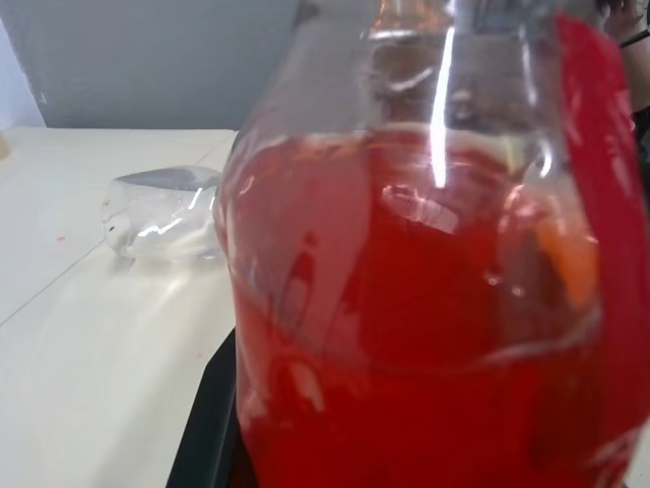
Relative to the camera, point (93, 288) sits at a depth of 28 centimeters.
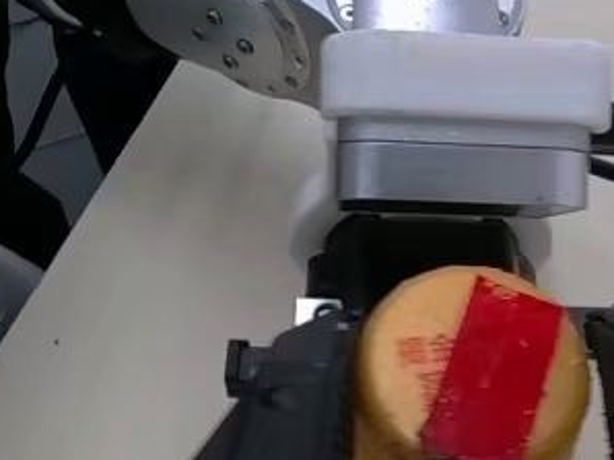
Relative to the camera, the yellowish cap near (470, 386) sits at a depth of 9 centimeters.
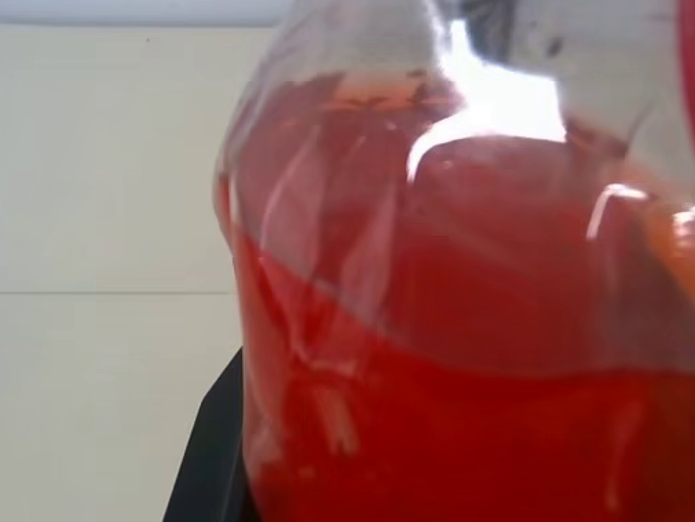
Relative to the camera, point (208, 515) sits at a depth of 6 centimeters.
